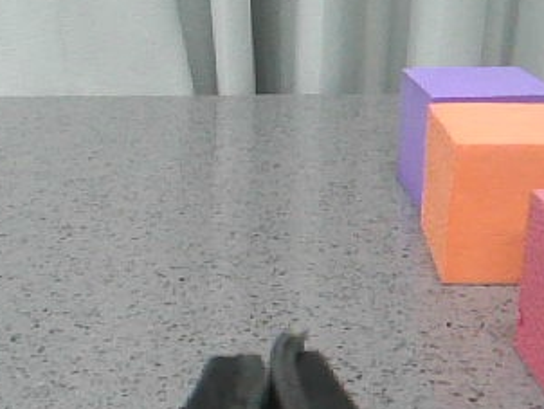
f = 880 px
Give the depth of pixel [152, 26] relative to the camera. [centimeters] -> 62.5 centimeters.
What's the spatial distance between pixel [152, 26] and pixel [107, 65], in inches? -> 1.7 inches.
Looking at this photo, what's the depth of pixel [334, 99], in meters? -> 0.631 meters.
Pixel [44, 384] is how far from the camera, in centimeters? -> 29.0 centimeters.
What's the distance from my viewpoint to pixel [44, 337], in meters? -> 0.319 meters.
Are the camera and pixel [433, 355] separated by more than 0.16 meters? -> Yep.
